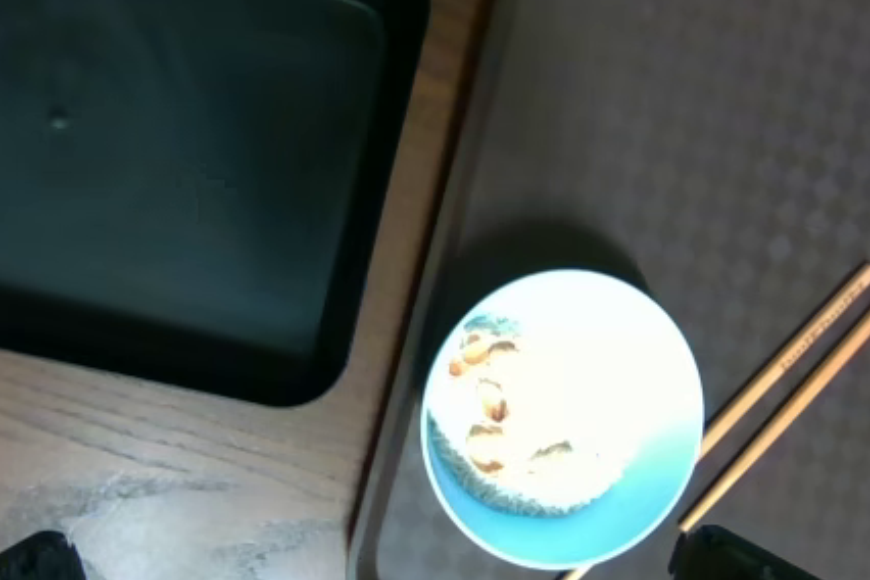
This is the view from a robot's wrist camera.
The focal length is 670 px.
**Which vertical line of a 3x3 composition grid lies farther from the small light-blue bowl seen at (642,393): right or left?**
Left.

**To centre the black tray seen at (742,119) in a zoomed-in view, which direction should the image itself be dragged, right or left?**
Left.

